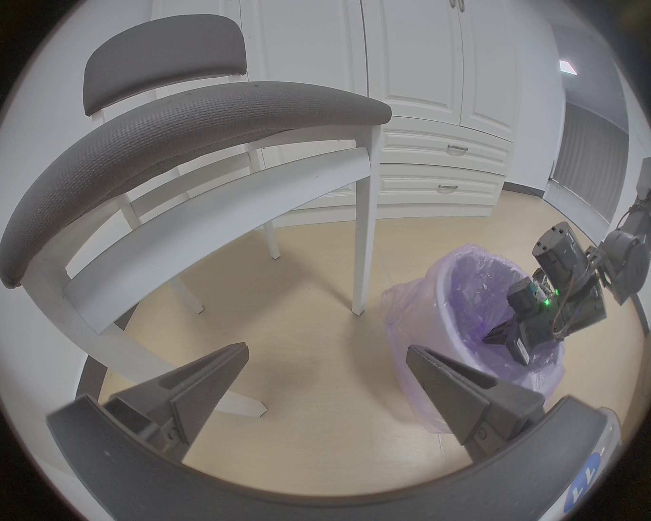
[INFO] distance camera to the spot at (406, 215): 79.8cm
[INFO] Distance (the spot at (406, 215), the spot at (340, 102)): 79.9cm
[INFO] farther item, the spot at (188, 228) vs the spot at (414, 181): the spot at (414, 181)
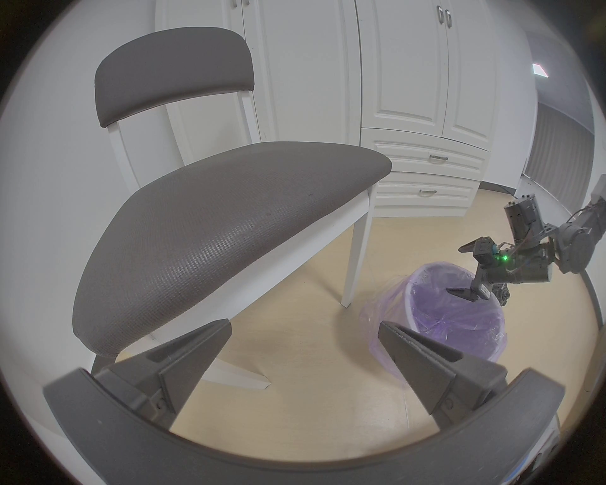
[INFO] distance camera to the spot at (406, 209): 79.1cm
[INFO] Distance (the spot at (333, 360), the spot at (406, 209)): 81.0cm
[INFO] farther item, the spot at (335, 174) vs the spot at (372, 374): the spot at (372, 374)
